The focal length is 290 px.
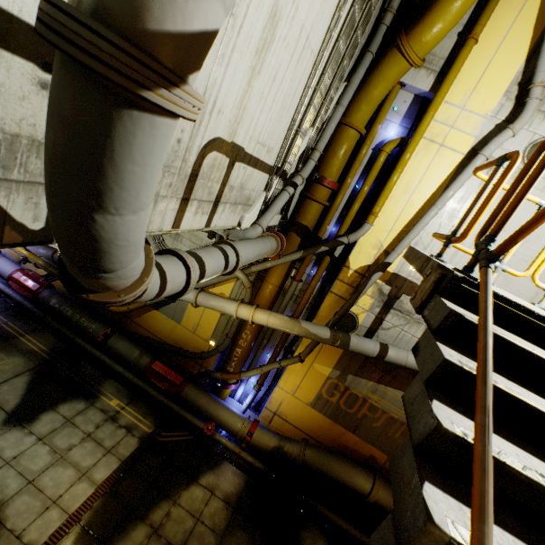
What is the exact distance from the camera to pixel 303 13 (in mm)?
4057

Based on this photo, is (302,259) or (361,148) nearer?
(361,148)

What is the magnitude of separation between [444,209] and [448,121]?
2.25m

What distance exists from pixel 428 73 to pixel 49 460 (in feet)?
45.0

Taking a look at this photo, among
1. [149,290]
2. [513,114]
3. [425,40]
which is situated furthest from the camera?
[513,114]

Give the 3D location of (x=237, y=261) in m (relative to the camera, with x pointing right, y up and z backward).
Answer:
(-0.60, 0.19, -4.97)

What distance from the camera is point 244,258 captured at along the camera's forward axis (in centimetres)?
532

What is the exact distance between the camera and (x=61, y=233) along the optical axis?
1552 millimetres

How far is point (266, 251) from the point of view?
21.6 feet

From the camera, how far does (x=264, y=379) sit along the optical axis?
34.7 feet

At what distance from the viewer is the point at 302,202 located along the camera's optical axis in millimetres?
8730

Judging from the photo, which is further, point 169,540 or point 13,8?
point 169,540

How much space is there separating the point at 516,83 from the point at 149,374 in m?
13.6

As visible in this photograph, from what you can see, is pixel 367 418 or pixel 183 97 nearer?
pixel 183 97

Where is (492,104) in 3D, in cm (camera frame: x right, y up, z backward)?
(548, 418, -710)

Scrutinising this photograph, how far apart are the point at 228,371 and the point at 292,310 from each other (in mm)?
3268

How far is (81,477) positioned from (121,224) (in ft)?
28.7

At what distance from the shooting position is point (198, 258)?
391 centimetres

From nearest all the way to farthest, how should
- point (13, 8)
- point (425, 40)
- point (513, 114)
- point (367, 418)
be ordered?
point (13, 8), point (425, 40), point (513, 114), point (367, 418)

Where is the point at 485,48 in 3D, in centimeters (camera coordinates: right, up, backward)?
(519, 547, -694)

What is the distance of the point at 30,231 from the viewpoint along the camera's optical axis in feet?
7.13

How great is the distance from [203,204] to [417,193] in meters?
6.37

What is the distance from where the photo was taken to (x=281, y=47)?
398 cm
